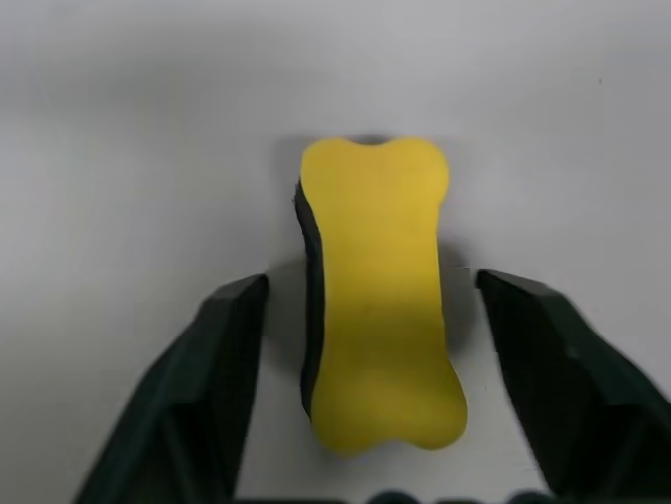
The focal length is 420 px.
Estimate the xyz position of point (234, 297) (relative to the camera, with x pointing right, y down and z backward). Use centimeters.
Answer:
(-1.8, 0.9, -8.0)

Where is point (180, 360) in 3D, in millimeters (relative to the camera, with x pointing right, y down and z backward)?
(-24, 17, -66)

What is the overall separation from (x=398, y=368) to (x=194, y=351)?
0.150ft

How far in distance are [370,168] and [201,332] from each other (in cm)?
5.5

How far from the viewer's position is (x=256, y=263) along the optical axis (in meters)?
0.113

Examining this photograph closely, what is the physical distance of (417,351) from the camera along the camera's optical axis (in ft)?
0.305

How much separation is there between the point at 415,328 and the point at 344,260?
0.022 meters

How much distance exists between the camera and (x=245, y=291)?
8.2 cm

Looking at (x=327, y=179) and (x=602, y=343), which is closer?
(x=602, y=343)

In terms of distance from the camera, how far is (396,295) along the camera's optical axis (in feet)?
0.311

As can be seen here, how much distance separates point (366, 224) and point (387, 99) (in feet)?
0.153

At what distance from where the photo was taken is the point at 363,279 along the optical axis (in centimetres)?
9.5

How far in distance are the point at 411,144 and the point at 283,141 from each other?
0.037 metres

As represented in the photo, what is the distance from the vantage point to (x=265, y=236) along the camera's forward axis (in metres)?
0.114

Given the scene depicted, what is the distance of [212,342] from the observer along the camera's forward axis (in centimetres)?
6.9

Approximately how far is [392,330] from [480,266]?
3.9 cm

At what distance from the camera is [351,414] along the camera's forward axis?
0.090 metres

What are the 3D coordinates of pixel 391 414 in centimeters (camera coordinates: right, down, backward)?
(1.4, 3.6, -9.1)

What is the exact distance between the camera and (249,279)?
0.303ft

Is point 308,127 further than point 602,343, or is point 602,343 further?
point 308,127
